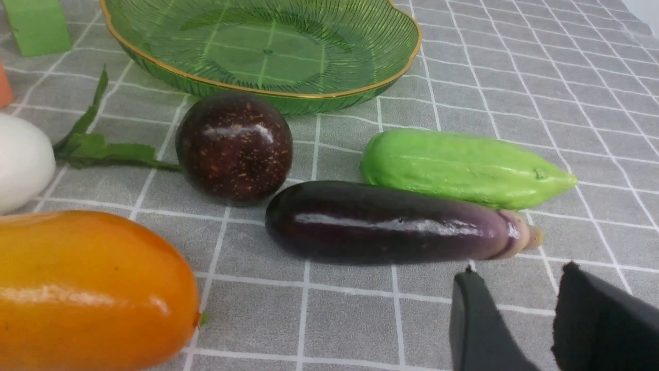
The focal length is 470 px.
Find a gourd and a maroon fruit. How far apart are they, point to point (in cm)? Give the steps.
Gourd: at (458, 167), depth ≈ 27.2 cm
Maroon fruit: at (234, 147), depth ≈ 23.8 cm
Offset across the image ≈ 12.3 cm
Depth offset = 27.2 - 23.8 = 3.4 cm
Straight-line distance = √(offset across the image² + depth offset²) = √(12.3² + 3.4²) = 12.8 cm
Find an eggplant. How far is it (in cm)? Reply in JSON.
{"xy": [391, 224], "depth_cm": 24.1}
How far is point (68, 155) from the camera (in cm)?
27.7
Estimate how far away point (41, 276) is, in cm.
15.6
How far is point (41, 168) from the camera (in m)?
0.241
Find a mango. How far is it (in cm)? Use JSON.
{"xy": [88, 288], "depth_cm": 16.0}
